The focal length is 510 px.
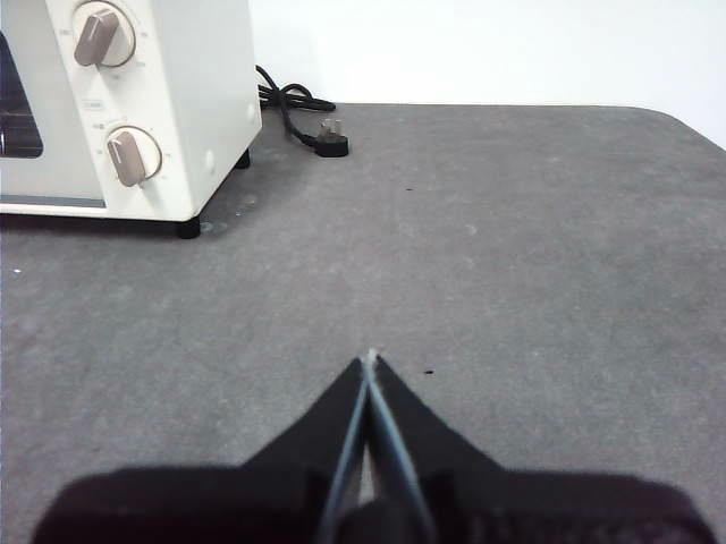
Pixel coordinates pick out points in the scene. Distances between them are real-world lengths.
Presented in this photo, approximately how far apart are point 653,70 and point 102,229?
2.315 feet

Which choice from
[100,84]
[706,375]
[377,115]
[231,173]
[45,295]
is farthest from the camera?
[377,115]

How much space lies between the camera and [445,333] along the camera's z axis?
31.7 centimetres

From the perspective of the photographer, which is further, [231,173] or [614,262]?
[231,173]

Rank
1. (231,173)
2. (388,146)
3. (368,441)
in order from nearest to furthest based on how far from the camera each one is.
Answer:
(368,441)
(231,173)
(388,146)

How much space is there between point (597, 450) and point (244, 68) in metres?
0.414

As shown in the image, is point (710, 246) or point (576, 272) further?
point (710, 246)

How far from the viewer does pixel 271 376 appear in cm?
28.5

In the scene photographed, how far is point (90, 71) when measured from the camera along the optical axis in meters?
0.315

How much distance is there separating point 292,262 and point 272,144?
251mm

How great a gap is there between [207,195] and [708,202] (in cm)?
44.9

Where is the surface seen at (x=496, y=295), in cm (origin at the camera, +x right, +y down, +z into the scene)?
(8.6, 1.7, 35.3)

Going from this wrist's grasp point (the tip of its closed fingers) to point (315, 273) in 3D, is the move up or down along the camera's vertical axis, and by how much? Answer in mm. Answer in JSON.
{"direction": "up", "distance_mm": 23}

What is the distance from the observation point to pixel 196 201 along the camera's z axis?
1.225 feet

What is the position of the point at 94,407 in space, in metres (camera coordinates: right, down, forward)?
(-0.142, 0.070, 0.264)

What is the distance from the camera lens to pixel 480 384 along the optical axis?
0.283m

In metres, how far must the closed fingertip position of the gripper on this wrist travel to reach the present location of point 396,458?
0.047

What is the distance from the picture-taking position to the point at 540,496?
55 mm

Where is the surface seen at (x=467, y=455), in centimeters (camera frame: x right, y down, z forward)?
(1.6, 3.0, 8.4)

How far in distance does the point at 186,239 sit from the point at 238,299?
0.096 m

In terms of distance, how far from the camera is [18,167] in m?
0.360

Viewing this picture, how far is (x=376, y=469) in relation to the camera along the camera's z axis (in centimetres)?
11.2

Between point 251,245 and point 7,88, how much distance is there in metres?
0.185

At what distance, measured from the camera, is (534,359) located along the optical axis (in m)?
0.301

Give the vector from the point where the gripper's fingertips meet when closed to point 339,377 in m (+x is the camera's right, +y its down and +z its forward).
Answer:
(-0.007, -0.002, -0.019)

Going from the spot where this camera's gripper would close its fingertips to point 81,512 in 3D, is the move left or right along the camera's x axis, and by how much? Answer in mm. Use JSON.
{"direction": "left", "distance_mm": 29}

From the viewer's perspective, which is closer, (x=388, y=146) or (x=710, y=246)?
(x=710, y=246)
